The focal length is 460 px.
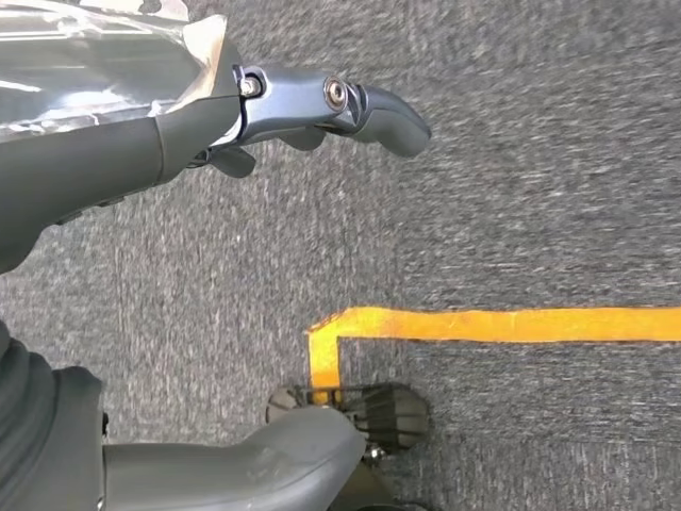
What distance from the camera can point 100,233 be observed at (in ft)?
1.141

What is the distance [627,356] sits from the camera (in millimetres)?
284

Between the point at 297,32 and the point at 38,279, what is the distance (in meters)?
0.280

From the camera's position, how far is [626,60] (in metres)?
0.281

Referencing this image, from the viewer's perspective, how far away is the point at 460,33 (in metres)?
0.297

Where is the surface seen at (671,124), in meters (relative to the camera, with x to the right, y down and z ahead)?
(0.192, -0.077, 0.278)

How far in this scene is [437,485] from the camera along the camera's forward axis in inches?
12.05

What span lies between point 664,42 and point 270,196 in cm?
25.5

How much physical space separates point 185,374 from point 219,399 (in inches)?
1.27

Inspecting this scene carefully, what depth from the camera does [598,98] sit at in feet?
0.933

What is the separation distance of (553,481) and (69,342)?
0.363m

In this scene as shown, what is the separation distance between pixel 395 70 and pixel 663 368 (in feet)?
0.804

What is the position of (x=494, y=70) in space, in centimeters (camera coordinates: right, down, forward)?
(9.6, -11.6, 29.5)

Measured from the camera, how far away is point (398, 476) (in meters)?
0.311

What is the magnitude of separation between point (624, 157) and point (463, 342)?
14.6cm

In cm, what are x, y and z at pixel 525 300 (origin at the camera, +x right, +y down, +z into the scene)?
(11.5, 2.8, 29.4)

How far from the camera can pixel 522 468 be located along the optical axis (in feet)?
0.971

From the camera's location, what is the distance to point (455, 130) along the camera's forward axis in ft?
0.983
